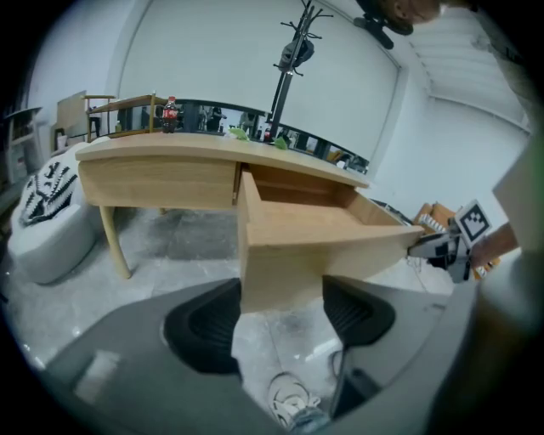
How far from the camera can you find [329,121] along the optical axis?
1.252 metres

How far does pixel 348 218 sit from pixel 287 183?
0.198 meters

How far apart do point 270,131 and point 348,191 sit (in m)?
0.703

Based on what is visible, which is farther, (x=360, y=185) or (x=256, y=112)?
(x=256, y=112)

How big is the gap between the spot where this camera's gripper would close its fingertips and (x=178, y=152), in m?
0.214

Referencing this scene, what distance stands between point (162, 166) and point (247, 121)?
1.395 m

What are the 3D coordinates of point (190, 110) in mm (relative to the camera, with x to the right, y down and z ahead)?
(-798, -974, 874)

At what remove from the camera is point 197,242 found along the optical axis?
1.715ft

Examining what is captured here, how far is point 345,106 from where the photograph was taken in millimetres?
1165

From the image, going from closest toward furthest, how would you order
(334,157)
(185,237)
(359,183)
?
1. (359,183)
2. (185,237)
3. (334,157)

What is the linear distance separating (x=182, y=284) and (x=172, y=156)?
425 mm

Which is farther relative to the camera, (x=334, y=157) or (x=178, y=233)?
(x=334, y=157)

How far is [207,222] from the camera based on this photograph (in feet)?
2.116

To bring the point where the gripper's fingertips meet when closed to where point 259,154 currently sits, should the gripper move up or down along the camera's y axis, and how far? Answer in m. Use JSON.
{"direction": "up", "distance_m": 0.155}

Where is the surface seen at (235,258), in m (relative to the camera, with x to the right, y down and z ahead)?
(-0.172, 0.196, 0.514)

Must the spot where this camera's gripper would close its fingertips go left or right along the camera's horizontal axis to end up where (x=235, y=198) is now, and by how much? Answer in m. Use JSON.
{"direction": "left", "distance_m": 0.088}

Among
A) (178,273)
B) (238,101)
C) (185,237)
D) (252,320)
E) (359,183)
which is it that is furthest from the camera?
(238,101)

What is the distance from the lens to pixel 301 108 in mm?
1117

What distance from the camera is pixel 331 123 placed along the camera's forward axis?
1.274m

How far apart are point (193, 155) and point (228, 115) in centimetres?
141.3

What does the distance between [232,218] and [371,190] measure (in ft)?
7.147

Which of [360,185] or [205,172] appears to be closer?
[205,172]

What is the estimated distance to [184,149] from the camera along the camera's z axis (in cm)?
15.3

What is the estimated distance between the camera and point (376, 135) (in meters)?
1.471

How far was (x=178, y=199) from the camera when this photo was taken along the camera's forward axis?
0.207 metres

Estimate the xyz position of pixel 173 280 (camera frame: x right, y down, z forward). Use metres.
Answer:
(-0.360, 0.241, 0.350)

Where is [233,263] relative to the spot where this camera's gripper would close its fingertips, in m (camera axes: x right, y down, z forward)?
(-0.181, 0.157, 0.381)
